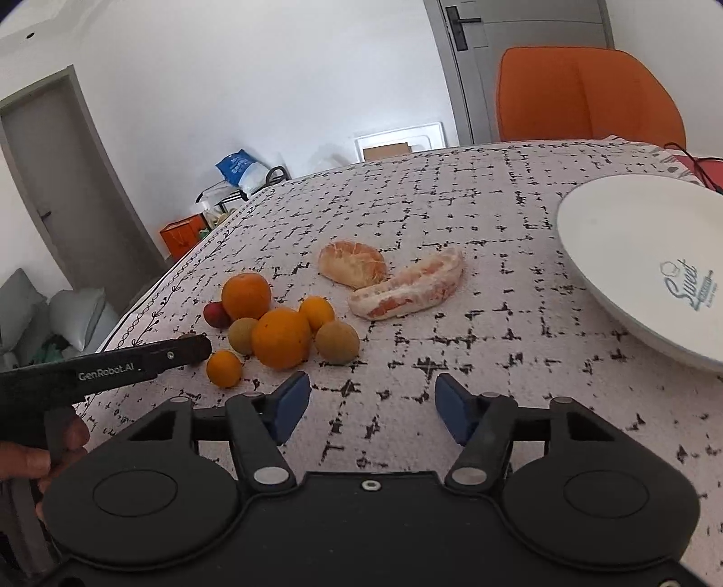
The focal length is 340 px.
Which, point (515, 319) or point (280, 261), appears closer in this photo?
point (515, 319)

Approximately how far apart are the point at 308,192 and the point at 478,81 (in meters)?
1.316

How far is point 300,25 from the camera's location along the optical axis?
1.268 m

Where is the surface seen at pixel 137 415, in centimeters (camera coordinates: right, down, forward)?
(-18.3, 9.1, 20.4)

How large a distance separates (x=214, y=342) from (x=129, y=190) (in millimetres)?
2797

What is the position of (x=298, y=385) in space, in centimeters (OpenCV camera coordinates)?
(-2.7, 3.2, 12.0)

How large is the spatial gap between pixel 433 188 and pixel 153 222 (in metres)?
2.772

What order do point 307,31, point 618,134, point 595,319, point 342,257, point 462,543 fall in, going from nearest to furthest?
1. point 462,543
2. point 595,319
3. point 342,257
4. point 618,134
5. point 307,31

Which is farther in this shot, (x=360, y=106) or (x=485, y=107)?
(x=360, y=106)

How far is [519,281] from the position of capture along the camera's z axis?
0.686 ft

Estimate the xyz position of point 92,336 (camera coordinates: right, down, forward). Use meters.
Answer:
(-1.204, 0.163, 1.074)

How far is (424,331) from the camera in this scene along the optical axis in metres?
0.202

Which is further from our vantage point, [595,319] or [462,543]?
[595,319]

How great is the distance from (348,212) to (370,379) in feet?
0.735

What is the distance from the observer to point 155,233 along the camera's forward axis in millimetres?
2343

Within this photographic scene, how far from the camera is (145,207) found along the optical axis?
226.2 cm

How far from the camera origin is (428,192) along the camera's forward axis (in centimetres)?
34.9

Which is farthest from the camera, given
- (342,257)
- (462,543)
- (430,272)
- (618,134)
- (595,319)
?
(618,134)

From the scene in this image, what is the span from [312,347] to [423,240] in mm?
131

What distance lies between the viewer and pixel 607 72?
1.592ft

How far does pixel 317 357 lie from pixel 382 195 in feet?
0.748

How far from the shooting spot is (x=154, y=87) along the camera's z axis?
62.23 inches

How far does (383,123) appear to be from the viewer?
1.567 m
